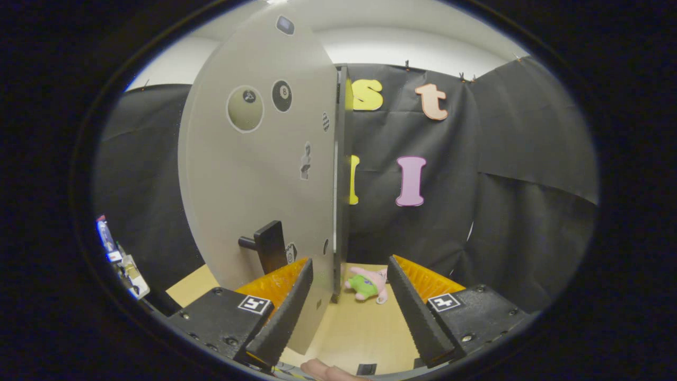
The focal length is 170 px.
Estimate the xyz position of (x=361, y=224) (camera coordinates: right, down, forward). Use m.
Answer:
(0.132, 0.218, 0.959)

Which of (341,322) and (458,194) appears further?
(458,194)

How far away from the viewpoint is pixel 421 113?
785 millimetres

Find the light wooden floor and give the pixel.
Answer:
(365, 328)

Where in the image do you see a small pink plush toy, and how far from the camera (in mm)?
(368, 285), 602 mm

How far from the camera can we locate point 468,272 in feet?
2.343

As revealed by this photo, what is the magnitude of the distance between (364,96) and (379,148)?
0.366 metres

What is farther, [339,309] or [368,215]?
[368,215]

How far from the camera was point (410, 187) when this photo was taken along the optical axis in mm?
866

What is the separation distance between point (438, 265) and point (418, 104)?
1120mm

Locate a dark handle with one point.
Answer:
(267,246)

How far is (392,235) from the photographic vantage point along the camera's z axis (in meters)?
0.931

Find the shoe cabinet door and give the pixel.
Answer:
[259, 174]

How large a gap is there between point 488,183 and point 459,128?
383 millimetres

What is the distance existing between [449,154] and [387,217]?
53.5cm

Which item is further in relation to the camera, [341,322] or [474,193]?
[474,193]

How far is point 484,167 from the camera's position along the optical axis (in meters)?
0.705

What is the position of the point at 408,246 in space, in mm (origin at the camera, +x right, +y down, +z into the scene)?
(411, 375, 915)

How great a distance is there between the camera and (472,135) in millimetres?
728

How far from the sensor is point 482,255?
657 millimetres

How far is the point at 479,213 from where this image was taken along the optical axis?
0.741m
